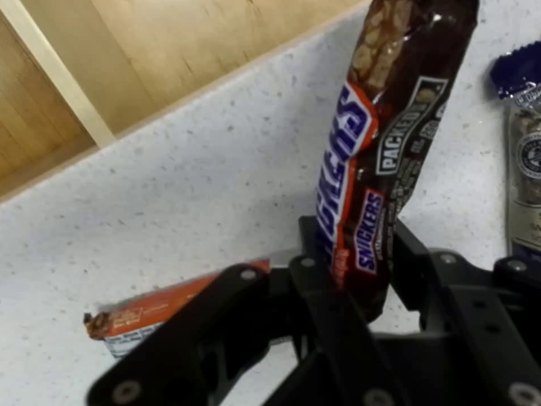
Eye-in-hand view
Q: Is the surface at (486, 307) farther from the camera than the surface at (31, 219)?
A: No
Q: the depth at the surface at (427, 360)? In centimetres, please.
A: Estimated at 8.7 centimetres.
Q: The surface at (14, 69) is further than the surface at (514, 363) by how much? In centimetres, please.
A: About 93.0 centimetres.
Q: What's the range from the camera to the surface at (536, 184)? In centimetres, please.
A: Somewhere near 17.2 centimetres.
